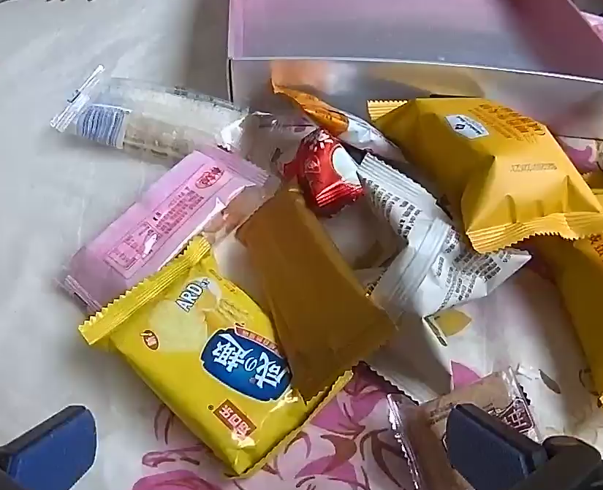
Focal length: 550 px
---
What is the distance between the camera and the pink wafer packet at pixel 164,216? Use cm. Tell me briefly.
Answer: Looks like 23.3cm.
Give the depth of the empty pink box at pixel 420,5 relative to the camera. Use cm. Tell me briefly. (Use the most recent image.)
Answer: Somewhere near 40.6cm.
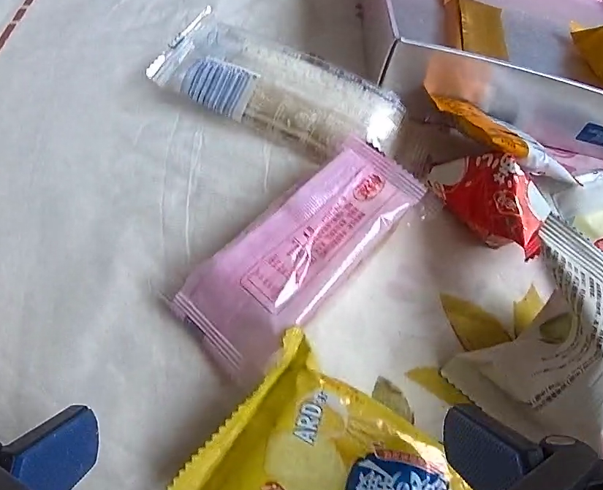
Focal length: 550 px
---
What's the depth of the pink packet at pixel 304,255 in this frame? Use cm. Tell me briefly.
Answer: That's 18.4cm.
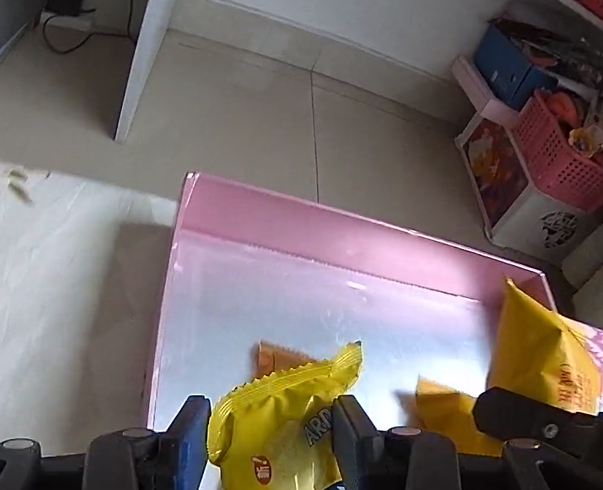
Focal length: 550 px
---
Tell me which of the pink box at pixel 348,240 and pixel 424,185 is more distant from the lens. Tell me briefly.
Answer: Pixel 424,185 is further.
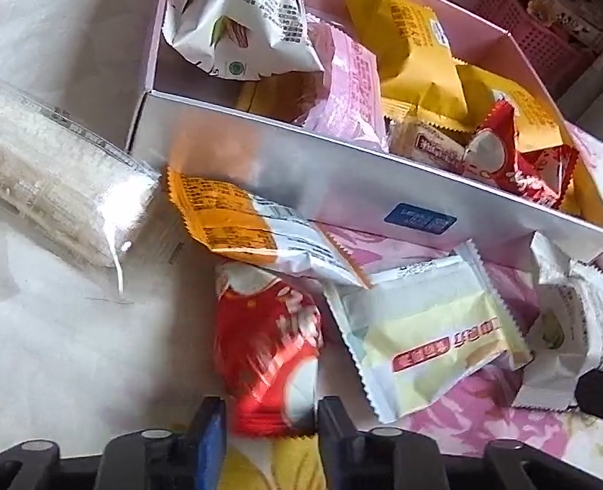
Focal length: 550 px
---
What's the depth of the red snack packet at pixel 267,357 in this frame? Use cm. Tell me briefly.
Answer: It's about 14.6cm away.
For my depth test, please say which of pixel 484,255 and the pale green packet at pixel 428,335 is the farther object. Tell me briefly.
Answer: Pixel 484,255 is the farther one.
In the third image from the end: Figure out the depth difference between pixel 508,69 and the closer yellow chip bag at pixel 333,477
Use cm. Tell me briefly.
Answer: Approximately 7.6cm.
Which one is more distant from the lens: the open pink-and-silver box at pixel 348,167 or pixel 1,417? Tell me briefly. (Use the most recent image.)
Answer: That's the open pink-and-silver box at pixel 348,167.
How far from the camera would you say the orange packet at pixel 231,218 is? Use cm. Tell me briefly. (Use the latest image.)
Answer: 17.9cm.
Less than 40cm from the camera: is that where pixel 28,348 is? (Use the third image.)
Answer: Yes.
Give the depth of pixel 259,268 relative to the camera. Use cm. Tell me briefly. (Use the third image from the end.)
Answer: About 18.0cm from the camera.
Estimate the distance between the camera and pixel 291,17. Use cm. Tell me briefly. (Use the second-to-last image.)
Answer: The depth is 108.0cm.
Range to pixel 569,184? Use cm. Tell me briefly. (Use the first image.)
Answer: About 20.9cm.
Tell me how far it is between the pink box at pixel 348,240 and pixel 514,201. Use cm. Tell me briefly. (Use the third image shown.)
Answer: Best guess: 75.0cm.
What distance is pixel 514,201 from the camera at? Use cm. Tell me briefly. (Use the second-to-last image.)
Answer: Its depth is about 97.5cm.
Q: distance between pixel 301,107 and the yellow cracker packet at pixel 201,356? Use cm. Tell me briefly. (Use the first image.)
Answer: About 12.4cm, straight-line.
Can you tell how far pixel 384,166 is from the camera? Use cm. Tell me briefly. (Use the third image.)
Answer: Looks like 103.2cm.
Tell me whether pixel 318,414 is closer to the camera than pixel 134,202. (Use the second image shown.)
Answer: Yes.
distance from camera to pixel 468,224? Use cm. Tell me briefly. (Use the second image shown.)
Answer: The camera is 21.6cm from pixel 468,224.
